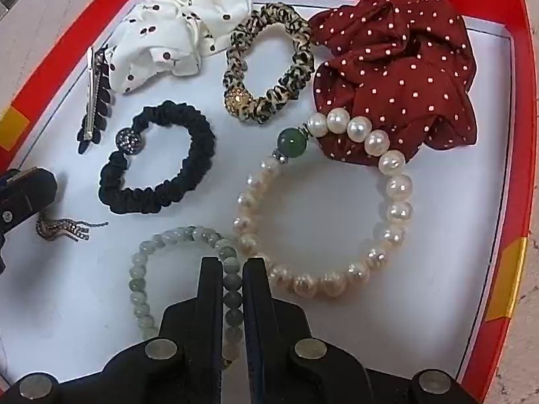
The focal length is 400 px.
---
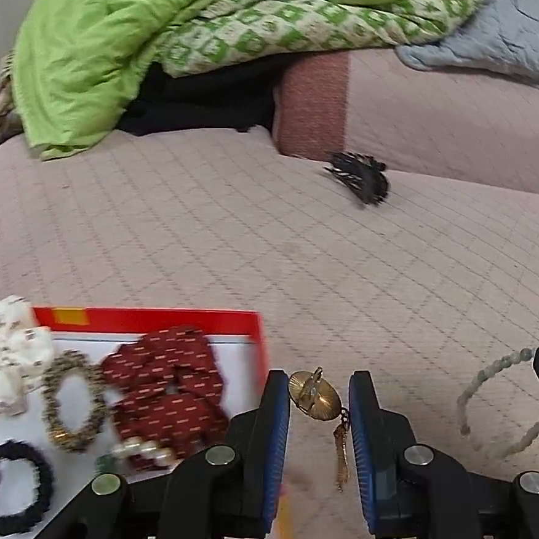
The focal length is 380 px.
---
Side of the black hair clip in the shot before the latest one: left.
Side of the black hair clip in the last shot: right.
